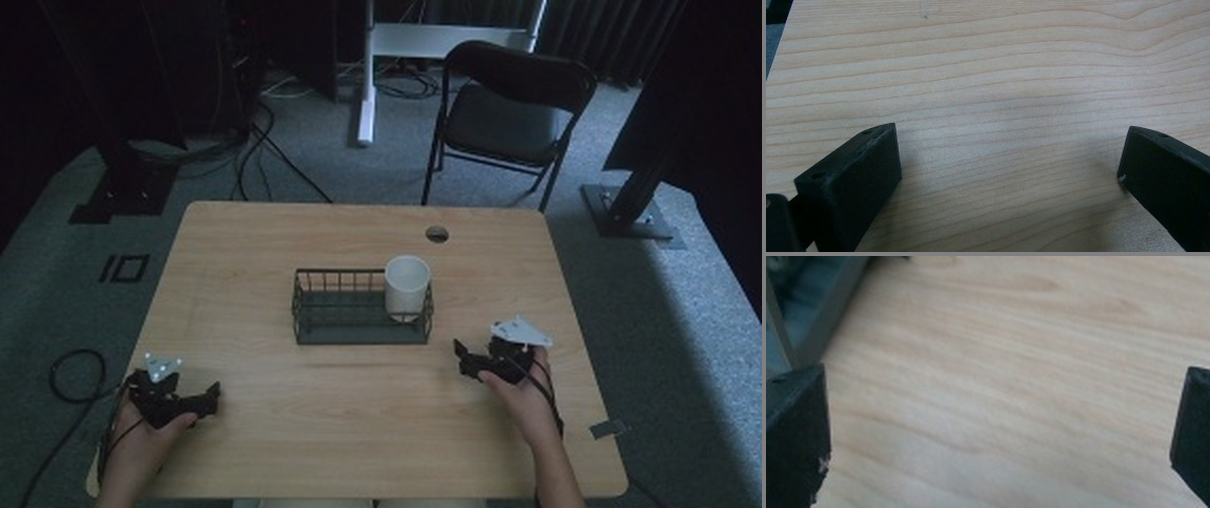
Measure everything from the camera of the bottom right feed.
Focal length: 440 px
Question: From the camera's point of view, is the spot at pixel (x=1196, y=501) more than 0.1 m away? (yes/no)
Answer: Yes

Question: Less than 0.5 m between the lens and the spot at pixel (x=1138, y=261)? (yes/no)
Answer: Yes

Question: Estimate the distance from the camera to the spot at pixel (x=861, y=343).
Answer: 0.18 m

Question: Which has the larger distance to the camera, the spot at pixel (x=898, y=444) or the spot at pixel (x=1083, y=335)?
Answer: The spot at pixel (x=1083, y=335)

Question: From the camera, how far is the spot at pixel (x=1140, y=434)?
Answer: 0.16 m

